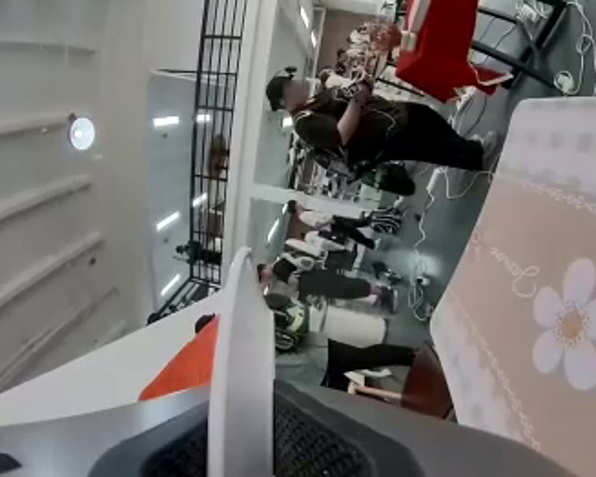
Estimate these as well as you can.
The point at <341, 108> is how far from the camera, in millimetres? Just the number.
1544

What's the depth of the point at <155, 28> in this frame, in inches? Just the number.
162

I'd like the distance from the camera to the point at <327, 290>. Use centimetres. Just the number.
291

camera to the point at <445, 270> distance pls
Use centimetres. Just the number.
197

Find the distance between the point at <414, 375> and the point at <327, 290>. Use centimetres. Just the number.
173

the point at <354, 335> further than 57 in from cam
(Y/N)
Y

